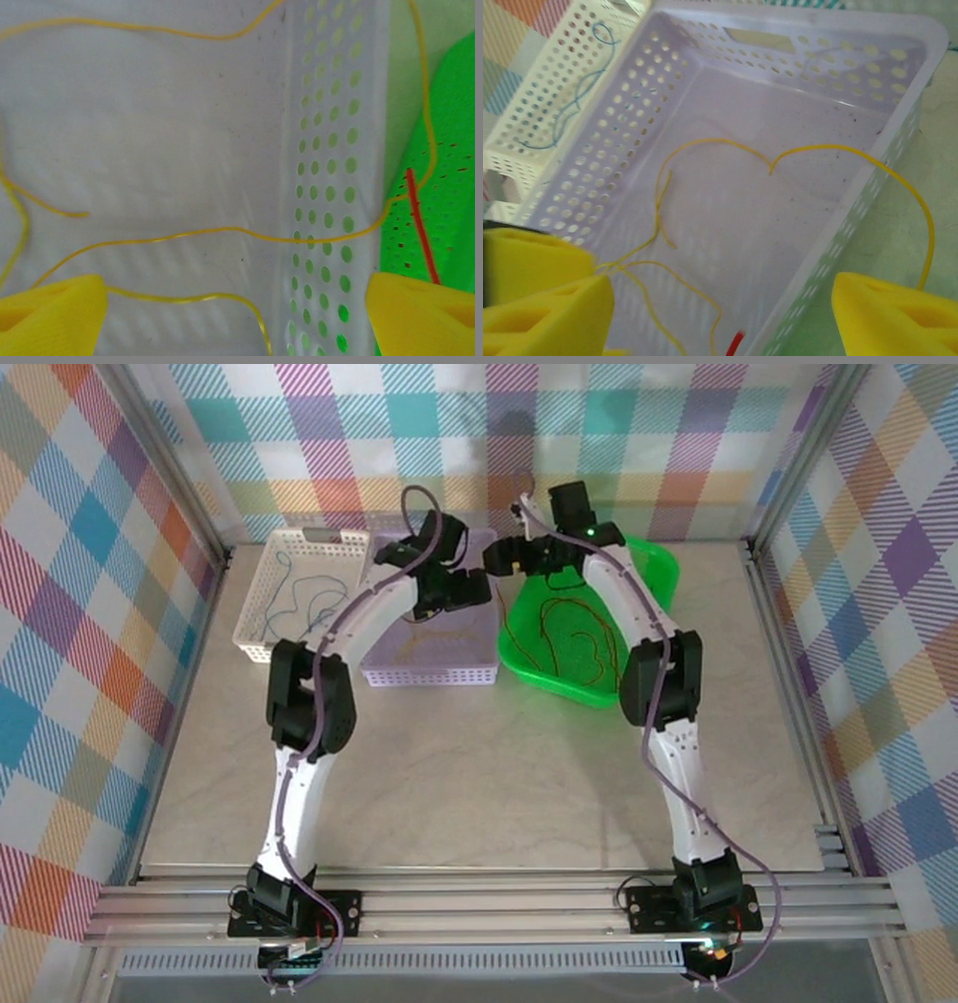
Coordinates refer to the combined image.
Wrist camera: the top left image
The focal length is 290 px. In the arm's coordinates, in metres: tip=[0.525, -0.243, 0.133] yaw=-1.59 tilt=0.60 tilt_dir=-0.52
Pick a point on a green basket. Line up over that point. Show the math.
Green basket: pixel (445, 185)
Spot straight below the gripper: (186, 243)
Error right in the image ≈ 0.127 m
Error up in the image ≈ 0.034 m
Image right, in the arm's axes = (cos(yaw), sin(yaw)) = (cos(-1.59), sin(-1.59)) = (-0.019, -1.000)
Image up, in the arm's axes = (-sin(yaw), cos(yaw)) = (1.000, -0.019)
Move = error right × image right + error up × image up = 0.127 × (-0.019, -1.000) + 0.034 × (1.000, -0.019) = (0.032, -0.128) m
New position = tip + move = (0.525, -0.243) + (0.032, -0.128) = (0.557, -0.371) m
Length of the move = √(0.032² + (-0.128)²) = 0.132 m
Lined up to begin with (within 0.02 m)? 0.132 ≥ 0.02, so no
